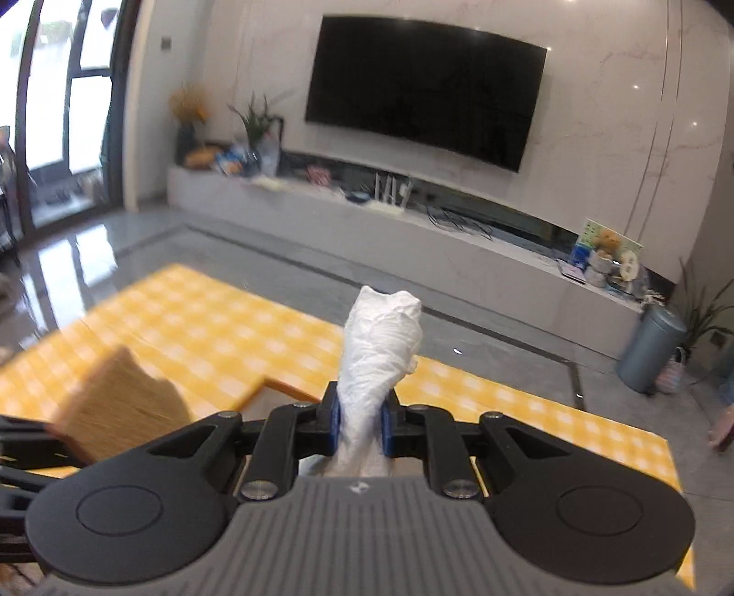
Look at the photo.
* **depth excess of point (332, 146) over point (220, 442):** 1.77 m.
* **point (250, 85) compared to point (334, 52), nearer:** Point (334, 52).
* **Euclidean distance point (250, 85) to point (334, 52):** 0.68 m.
* **proximity winner point (450, 280) vs point (152, 284):** Point (152, 284).
* **point (410, 261) camera distance:** 1.71 m.
* **point (450, 280)–point (410, 261) distance:** 0.22 m.
* **distance from point (332, 146) to point (152, 284):** 1.53 m.
